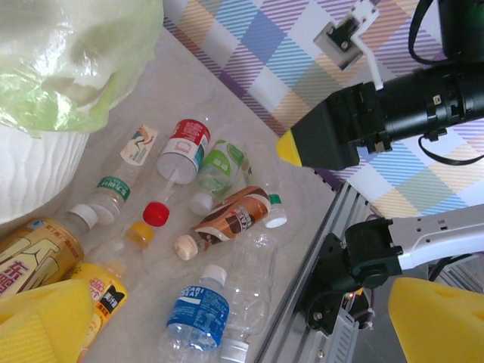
Held up as a printed transparency and seen from its reverse side, which side of the green label at <111, 183> would the red label at <192, 130> be on, right or left?
Answer: Left.
If I widen the canvas only on the side opposite where the green label at <111, 183> lies relative to the gripper, do I extend the left or right edge?
Answer: Right.
